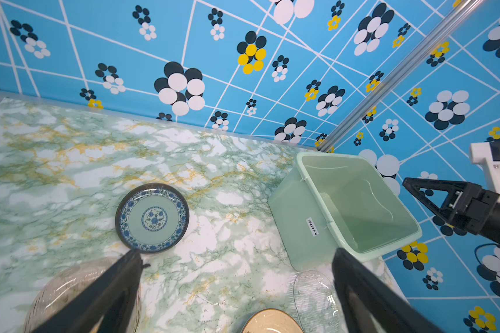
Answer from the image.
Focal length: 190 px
Say the move that gets the fingers lined up with the beige plate @ x=271, y=320. Measure in mm. Return JSON. Count right and down as positive.

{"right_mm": 75, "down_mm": 393}

With 550 mm more along my pointing direction, would I still be short of the blue-patterned plate @ x=153, y=210? Return JSON.

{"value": false}

Find the depth of the beige plate @ x=271, y=320. Measure in mm. Return JSON.

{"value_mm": 403}

Is it a move to the right to line the TCP up with the blue-patterned plate @ x=153, y=210? Return JSON.

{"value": false}

